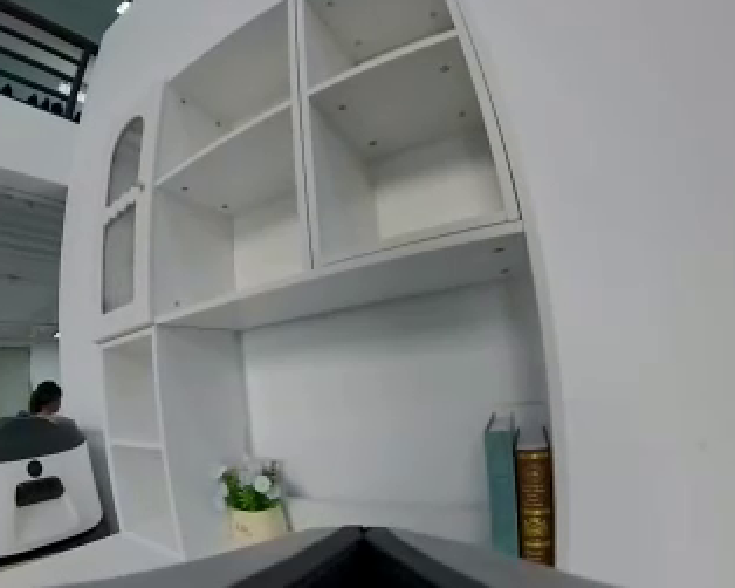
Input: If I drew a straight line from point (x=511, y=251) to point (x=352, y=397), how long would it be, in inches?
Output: It comes to 17.2 in.
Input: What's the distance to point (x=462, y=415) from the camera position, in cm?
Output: Close to 61.3 cm.
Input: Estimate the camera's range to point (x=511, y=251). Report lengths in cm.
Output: That's 45.9 cm.
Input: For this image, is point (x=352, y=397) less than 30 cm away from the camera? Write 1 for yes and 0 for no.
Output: 0
